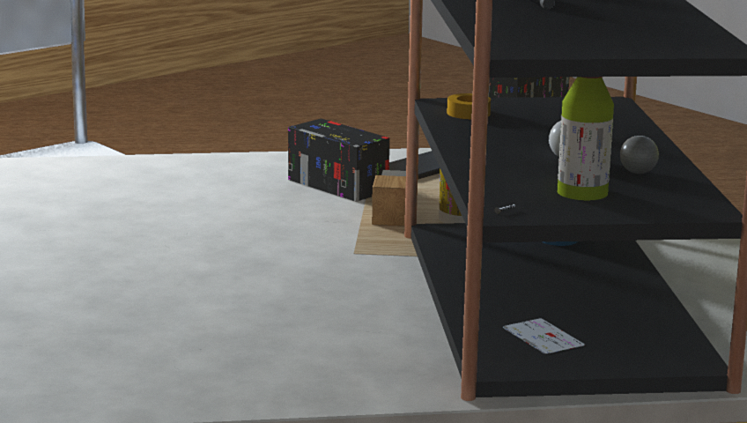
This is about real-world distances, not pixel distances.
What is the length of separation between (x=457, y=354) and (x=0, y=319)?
1.759 feet

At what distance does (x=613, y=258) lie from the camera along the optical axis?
2099mm

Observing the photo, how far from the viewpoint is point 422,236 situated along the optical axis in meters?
2.16

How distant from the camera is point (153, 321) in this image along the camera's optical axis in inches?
75.77

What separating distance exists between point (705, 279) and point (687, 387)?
0.35 meters

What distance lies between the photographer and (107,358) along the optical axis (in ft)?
5.98

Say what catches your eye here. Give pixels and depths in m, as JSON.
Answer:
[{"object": "cube", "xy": [388, 200], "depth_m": 2.246}, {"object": "box", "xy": [336, 158], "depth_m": 2.357}]

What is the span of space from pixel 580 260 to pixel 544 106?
0.20 m

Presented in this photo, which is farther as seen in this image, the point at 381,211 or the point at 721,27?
the point at 381,211

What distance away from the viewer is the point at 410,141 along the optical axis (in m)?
2.17

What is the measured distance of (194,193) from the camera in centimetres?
237.6

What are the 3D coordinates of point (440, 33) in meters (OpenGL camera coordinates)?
(0.272, 0.717, -6.694)

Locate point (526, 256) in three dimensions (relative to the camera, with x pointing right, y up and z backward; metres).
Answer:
(0.194, -0.056, -2.102)

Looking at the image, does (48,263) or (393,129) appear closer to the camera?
(48,263)

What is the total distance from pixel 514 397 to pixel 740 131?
155.58 inches

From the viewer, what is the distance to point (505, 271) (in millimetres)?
2047

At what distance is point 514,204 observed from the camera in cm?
175.1

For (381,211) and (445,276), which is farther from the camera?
(381,211)
